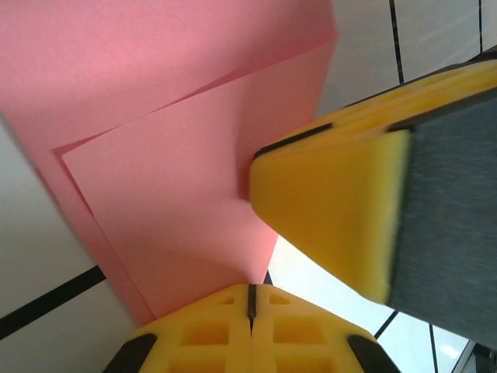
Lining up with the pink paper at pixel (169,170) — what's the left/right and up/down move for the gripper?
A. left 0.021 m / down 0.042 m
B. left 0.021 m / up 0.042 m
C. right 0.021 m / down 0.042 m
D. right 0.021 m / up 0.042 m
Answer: B
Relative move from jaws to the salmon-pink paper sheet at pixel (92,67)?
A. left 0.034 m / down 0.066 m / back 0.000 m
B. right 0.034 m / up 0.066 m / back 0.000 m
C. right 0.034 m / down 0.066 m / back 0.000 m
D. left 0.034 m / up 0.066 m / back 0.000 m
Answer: D
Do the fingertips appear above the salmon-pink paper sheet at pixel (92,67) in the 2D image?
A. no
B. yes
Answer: A
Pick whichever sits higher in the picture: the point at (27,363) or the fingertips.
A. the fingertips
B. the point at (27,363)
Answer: A
